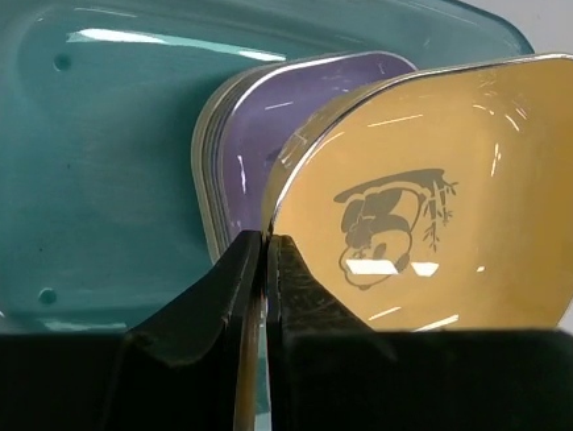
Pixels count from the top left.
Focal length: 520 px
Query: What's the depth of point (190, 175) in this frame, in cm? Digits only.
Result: 31.0
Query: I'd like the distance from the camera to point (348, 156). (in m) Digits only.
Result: 0.179
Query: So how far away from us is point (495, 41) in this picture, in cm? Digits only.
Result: 31.1
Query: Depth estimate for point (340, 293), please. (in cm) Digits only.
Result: 20.4
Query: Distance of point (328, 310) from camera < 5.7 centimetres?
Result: no
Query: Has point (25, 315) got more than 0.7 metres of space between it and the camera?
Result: no
